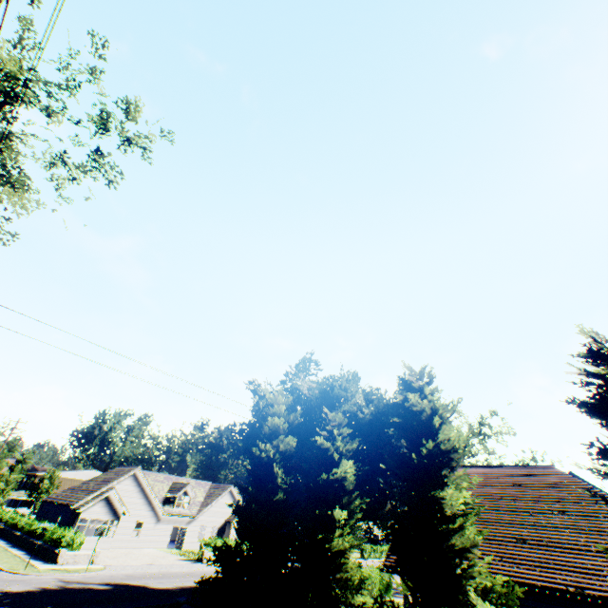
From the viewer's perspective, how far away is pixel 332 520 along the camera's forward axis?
507 inches

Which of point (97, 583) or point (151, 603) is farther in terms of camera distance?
point (97, 583)

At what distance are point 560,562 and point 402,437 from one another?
6437mm

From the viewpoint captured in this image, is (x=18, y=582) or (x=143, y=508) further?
(x=143, y=508)

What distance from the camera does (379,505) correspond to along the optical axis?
62.5 feet

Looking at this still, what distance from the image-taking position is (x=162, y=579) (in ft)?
71.1

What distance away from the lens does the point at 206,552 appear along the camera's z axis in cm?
3061

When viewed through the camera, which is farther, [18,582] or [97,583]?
[97,583]

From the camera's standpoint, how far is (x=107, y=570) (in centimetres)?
2256

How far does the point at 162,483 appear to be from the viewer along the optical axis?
42.0 m

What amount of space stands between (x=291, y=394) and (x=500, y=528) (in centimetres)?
1326

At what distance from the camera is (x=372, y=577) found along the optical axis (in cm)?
2353

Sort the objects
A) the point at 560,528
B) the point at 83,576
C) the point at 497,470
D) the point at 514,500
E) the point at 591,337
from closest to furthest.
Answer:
the point at 591,337 → the point at 560,528 → the point at 514,500 → the point at 497,470 → the point at 83,576

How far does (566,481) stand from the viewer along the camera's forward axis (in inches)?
547

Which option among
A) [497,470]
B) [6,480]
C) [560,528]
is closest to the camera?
[560,528]

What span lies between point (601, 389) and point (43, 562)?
3518 centimetres

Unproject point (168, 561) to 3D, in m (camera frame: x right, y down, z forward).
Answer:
(-12.75, 24.29, 28.62)

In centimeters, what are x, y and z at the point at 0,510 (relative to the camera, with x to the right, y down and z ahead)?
(-3838, 2613, 3844)

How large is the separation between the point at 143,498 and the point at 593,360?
44.6m

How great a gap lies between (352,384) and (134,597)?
17.7 metres

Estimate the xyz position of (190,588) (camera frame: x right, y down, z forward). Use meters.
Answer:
(-7.60, 19.04, 20.34)

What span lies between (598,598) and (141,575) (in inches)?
1062

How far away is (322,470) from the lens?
13828 mm
